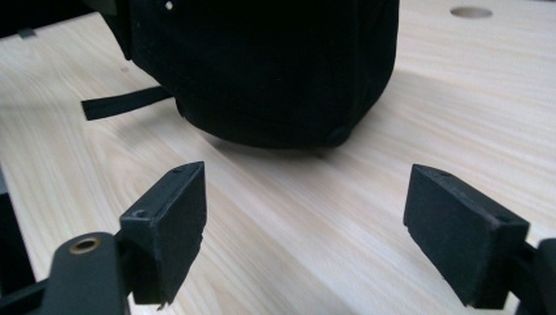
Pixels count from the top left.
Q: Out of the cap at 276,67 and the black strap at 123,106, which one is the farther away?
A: the black strap
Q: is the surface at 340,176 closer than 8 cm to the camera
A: nope
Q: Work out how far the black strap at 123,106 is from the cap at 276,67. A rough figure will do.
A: 16 cm
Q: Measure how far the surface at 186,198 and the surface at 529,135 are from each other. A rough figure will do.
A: 23 cm
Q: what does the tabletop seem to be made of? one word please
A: wood
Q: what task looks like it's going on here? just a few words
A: reaching for a black fabric item
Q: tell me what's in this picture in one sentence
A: a black fabric item that looks like a cap, with a strap sticking out to the left, sits on a pale wood-grain table in front of two open black gripper fingers.
